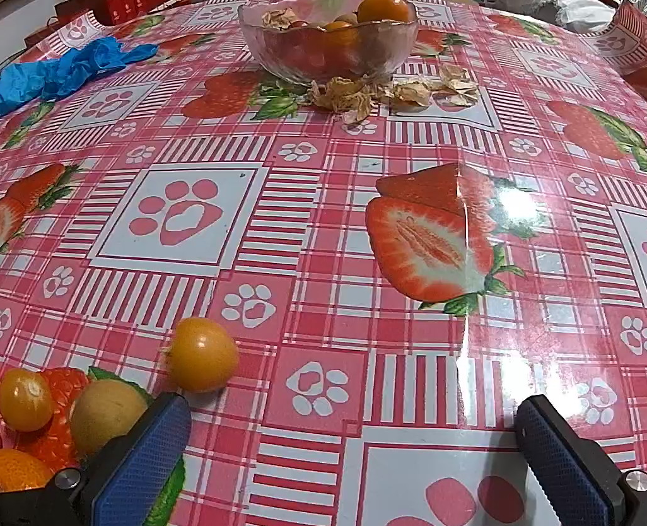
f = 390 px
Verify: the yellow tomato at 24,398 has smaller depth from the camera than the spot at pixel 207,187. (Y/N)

Y.

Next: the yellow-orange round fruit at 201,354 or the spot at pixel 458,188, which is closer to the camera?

Should be the yellow-orange round fruit at 201,354.

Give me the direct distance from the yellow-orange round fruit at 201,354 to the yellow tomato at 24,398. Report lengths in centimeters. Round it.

7 cm

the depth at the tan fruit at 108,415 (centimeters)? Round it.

Depth: 10 cm.

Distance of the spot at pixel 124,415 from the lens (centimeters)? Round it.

The spot at pixel 124,415 sits about 10 cm away.

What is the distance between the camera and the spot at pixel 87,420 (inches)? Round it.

Looks like 4 in.

